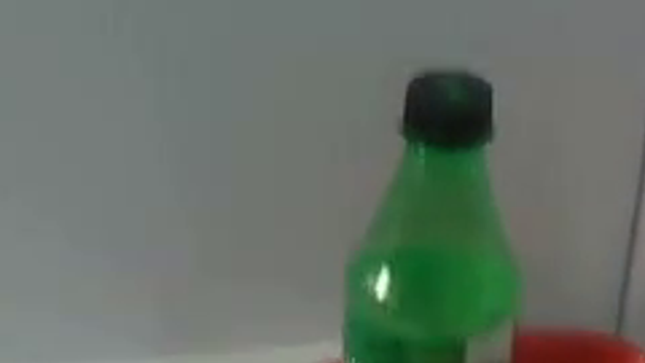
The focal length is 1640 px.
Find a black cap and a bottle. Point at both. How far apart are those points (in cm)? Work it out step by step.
Black cap: at (444, 114), depth ~ 53.1 cm
Bottle: at (434, 280), depth ~ 55.5 cm
Difference across the image ~ 5.6 cm
Depth difference = 55.5 - 53.1 = 2.4 cm
Total distance = sqrt(difference across the image**2 + depth difference**2) = sqrt(5.6**2 + 2.4**2) = 6.1 cm
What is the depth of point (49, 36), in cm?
69.5
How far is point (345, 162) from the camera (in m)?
0.75
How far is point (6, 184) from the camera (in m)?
0.74
